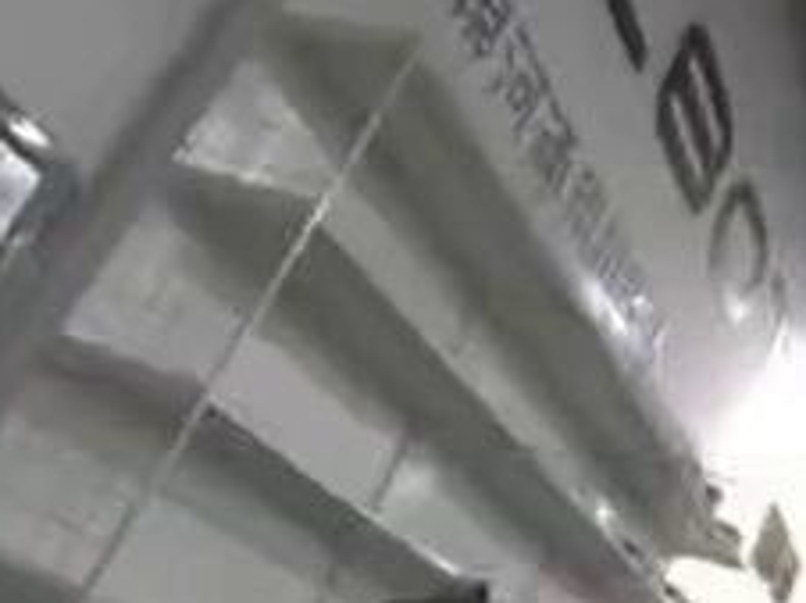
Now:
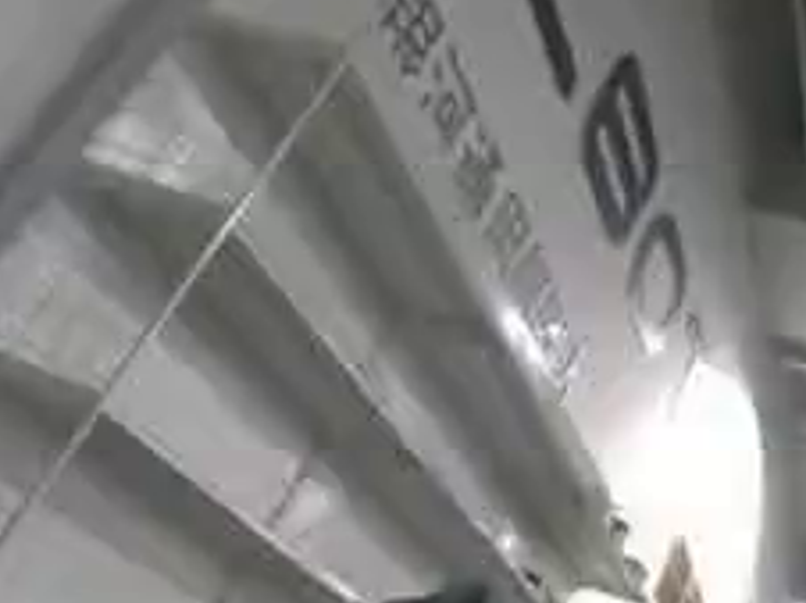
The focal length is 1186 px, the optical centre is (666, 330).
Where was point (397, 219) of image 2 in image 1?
[478, 202]
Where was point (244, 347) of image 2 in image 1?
[339, 335]
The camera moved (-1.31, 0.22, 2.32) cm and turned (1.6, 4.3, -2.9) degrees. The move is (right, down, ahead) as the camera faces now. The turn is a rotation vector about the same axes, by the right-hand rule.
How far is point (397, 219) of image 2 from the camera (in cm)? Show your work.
Same point in image 1: (478, 202)
Lens distortion: small
Corrected for the turn = (478, 202) rotated by (-1.6, -4.3, 2.9) degrees = (392, 222)
Shift in x = 392 - 397 = -5 px, too small to triangulate
Depth ≈ 219.5 cm
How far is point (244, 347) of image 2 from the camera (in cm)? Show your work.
Same point in image 1: (339, 335)
Lens distortion: small
Corrected for the turn = (339, 335) rotated by (-1.6, -4.3, 2.9) degrees = (240, 349)
Shift in x = 240 - 244 = -4 px, too small to triangulate
Depth ≈ 218.0 cm
